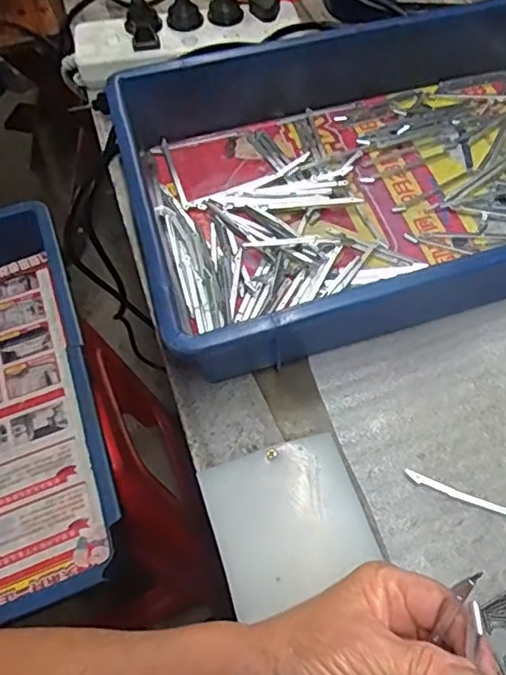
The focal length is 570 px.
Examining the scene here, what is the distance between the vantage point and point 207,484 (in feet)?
1.207

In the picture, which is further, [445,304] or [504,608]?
[445,304]

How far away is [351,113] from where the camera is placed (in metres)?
0.544

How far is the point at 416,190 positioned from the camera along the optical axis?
0.493 m

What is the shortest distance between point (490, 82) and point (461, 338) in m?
0.301

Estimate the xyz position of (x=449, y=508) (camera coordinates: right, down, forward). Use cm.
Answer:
(12.8, 11.1, 35.2)

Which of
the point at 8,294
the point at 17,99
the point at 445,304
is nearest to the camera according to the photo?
the point at 445,304

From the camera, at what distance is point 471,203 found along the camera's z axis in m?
0.475

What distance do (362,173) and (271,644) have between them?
1.278ft

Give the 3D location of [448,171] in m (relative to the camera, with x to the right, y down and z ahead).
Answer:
(0.176, -0.148, 0.500)

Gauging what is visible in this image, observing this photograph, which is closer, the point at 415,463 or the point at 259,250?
the point at 415,463

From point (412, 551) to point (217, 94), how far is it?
0.412 meters

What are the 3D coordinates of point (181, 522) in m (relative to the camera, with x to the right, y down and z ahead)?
(-0.075, 0.201, 0.621)

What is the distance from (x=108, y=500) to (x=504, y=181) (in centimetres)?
42.7

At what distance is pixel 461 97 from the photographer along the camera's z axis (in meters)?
0.541

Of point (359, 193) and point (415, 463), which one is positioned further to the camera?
point (359, 193)

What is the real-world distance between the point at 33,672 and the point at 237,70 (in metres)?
0.464

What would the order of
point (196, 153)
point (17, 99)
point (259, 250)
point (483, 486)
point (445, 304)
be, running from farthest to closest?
point (17, 99) > point (196, 153) > point (259, 250) > point (445, 304) > point (483, 486)

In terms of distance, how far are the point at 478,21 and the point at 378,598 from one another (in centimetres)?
51.3

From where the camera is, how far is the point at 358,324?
394 millimetres

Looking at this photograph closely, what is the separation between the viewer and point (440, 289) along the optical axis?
0.377 m

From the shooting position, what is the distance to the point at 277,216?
486mm

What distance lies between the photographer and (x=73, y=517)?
0.537m
